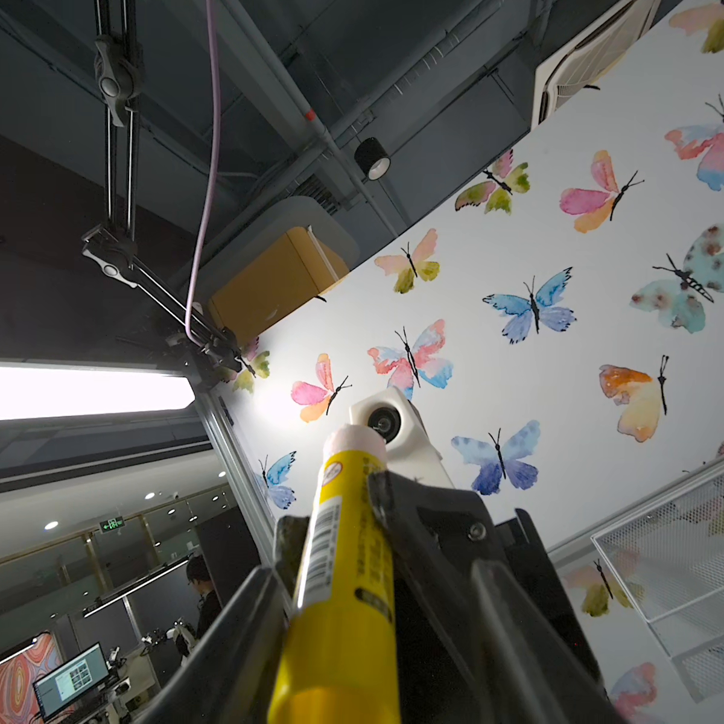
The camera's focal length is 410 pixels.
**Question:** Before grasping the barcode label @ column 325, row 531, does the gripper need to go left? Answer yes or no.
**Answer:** yes

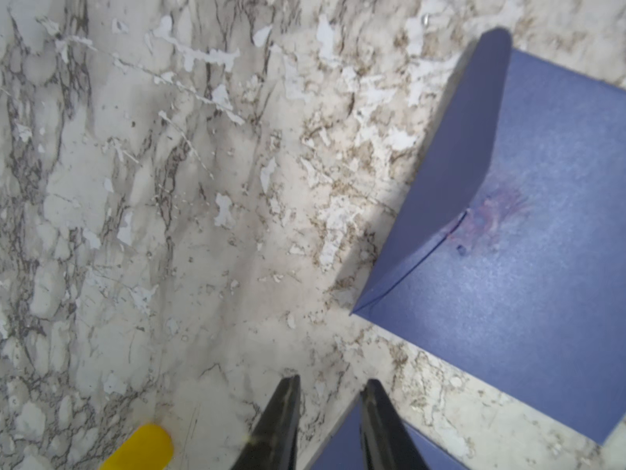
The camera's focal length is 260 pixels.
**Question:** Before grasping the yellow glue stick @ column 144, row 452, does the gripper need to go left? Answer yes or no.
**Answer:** yes

